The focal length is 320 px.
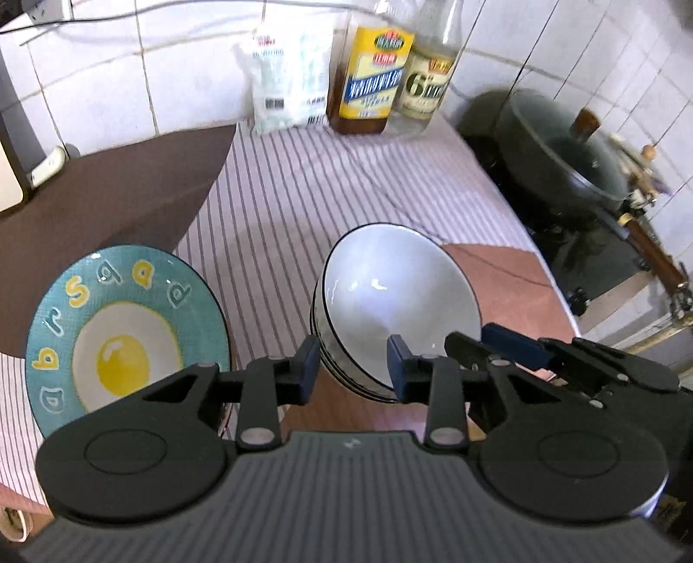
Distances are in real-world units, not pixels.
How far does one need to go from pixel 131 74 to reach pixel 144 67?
0.063ft

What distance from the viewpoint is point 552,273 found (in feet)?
1.536

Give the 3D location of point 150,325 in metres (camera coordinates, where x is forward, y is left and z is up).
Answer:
(0.227, 0.162, -0.046)

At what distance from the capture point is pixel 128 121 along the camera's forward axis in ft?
1.074

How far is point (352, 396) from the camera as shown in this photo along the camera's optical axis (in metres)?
0.248

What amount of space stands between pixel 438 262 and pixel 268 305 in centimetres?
15.3

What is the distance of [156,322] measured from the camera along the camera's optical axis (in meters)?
0.229

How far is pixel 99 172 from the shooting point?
314 millimetres

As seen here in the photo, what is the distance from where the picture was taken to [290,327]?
0.271m

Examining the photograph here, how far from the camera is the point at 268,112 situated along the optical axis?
14.12 inches

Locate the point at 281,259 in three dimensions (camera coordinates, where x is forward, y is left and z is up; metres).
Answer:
(0.302, 0.065, 0.009)

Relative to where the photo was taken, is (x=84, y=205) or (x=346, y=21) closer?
(x=84, y=205)

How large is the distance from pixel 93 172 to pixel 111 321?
0.775 feet

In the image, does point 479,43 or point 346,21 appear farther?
point 479,43

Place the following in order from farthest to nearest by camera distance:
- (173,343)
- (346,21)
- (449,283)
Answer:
1. (346,21)
2. (173,343)
3. (449,283)

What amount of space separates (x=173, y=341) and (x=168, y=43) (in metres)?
0.332

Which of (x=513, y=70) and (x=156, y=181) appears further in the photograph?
(x=513, y=70)

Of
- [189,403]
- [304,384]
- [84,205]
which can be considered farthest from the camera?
[84,205]

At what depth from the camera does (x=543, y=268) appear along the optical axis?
14.35 inches

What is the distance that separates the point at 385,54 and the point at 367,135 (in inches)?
4.97

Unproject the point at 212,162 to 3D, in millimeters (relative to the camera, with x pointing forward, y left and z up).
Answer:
(352, 165, 128)

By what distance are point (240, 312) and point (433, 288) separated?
16.3 centimetres

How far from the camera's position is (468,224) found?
375 mm
